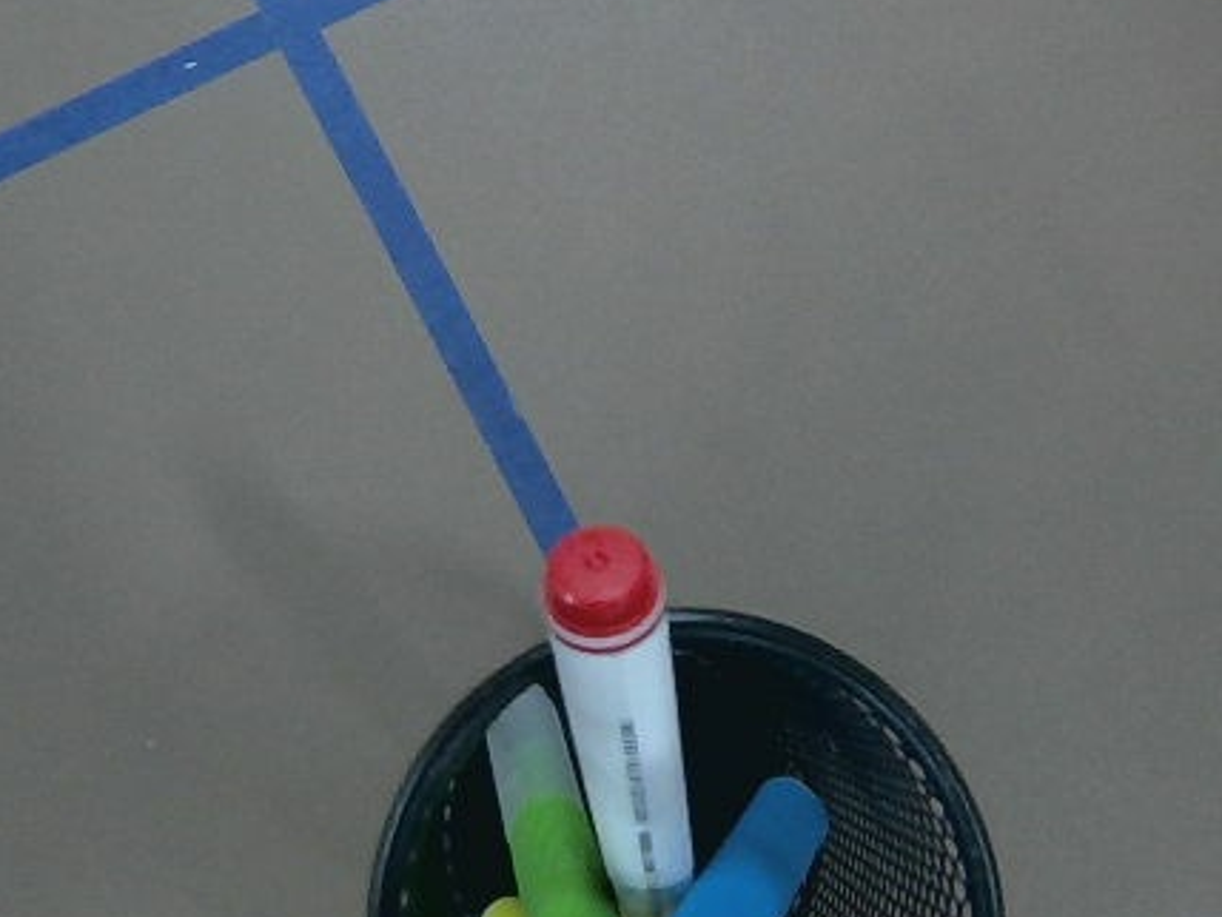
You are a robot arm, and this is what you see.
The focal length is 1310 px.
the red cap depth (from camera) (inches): 6.3
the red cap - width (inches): 0.6
